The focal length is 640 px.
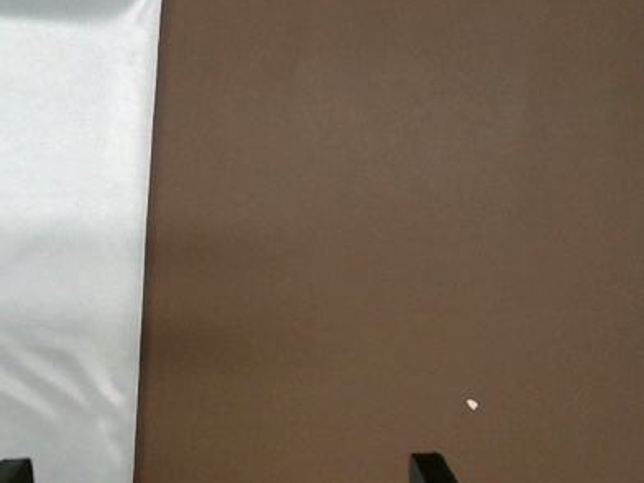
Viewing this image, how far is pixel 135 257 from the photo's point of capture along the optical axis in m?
0.551

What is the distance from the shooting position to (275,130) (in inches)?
21.74

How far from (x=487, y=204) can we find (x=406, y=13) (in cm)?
18.0

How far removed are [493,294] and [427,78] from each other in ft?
0.657

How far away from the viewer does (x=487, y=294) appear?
58.2 cm

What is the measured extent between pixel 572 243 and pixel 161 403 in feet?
1.294

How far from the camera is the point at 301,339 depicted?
0.573 m

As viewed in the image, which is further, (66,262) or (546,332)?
(546,332)

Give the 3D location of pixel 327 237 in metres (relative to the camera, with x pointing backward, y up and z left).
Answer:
(-0.565, 0.004, -0.004)

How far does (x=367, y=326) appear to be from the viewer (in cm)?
57.6

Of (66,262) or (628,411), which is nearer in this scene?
(66,262)

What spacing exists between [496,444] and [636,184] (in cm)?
26.3

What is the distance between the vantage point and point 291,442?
58.2 centimetres

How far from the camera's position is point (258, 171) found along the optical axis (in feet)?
1.820

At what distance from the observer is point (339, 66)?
551mm

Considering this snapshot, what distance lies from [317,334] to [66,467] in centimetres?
26.1

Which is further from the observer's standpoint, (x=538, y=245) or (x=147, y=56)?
(x=538, y=245)

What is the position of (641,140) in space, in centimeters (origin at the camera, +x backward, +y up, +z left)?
(-57.8, 8.9, -27.9)

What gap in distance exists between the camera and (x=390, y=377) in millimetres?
582

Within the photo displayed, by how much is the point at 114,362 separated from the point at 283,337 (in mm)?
154

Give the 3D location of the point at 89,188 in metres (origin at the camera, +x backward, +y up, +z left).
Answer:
(-0.542, 0.047, 0.204)
